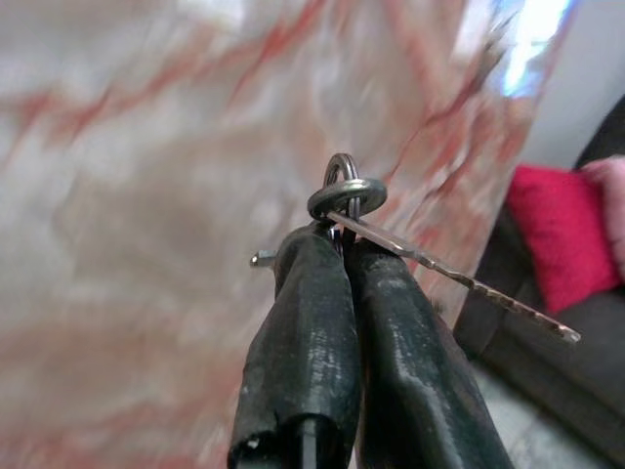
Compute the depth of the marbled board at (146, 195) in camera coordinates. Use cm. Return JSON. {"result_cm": 22.5}
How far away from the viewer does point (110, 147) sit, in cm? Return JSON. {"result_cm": 20.3}
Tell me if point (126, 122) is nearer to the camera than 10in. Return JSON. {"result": true}
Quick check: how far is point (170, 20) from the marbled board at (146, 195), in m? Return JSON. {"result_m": 0.093}
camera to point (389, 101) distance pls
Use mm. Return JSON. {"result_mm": 317}
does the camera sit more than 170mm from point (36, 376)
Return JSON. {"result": true}
